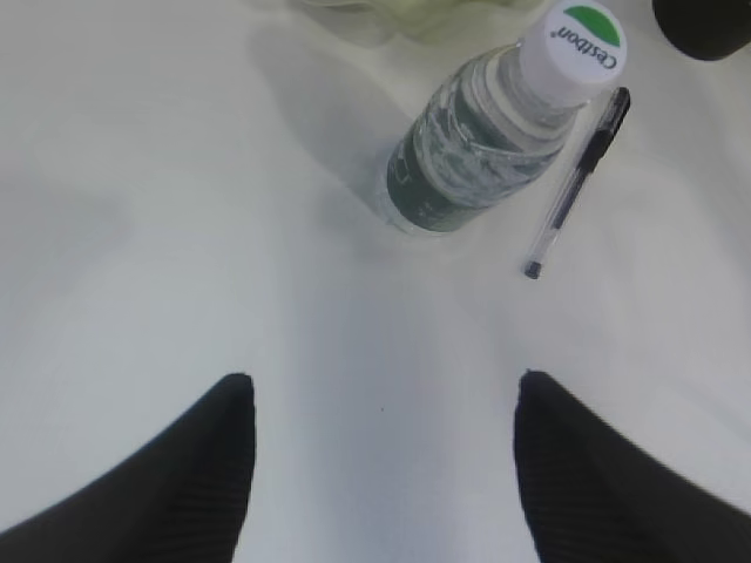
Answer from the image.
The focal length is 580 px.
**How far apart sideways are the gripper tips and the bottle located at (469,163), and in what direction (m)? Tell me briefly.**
0.037 m right to line up with the bottle located at (469,163).

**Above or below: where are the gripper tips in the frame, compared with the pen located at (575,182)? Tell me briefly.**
The gripper tips appear below the pen located at (575,182) in the frame.

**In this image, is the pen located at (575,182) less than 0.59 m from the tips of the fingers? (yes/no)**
Yes

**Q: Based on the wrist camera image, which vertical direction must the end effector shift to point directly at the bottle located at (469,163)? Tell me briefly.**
Up.

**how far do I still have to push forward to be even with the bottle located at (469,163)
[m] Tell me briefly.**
Around 0.144 m forward.

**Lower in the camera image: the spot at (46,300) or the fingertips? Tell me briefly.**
The fingertips are lower in the camera image.

